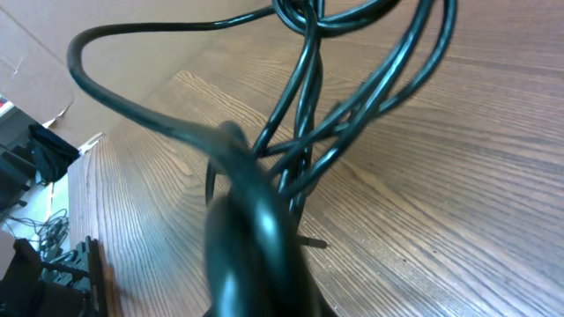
Which of the surface at (353, 216) or the surface at (190, 67) is the shorter distance from the camera?
the surface at (353, 216)
Tell me the distance from the viewpoint to the surface at (503, 140).
approx. 291 millimetres
Can you tell how far the surface at (413, 205) is from the camera?
approx. 292 millimetres
